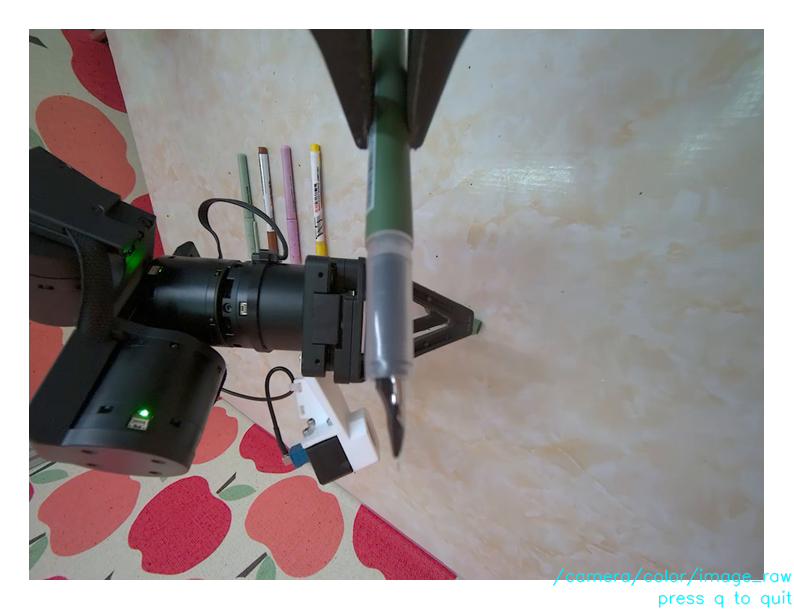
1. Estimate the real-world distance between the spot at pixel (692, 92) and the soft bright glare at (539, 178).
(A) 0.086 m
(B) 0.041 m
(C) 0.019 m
A
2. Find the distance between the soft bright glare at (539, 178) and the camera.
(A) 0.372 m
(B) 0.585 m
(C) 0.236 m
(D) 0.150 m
C
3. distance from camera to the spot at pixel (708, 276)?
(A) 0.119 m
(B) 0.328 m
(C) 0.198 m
C
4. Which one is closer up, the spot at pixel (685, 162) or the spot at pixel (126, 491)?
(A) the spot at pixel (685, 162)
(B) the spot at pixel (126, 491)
A
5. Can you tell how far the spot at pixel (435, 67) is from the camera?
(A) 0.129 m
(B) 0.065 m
B
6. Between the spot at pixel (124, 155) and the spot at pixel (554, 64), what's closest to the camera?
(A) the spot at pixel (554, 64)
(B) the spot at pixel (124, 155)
A
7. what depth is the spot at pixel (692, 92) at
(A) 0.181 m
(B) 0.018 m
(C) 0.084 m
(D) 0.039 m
A
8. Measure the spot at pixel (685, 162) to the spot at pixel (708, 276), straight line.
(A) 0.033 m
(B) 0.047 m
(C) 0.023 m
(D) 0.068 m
D
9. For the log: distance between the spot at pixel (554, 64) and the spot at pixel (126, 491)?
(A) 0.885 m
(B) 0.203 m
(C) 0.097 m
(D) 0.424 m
A
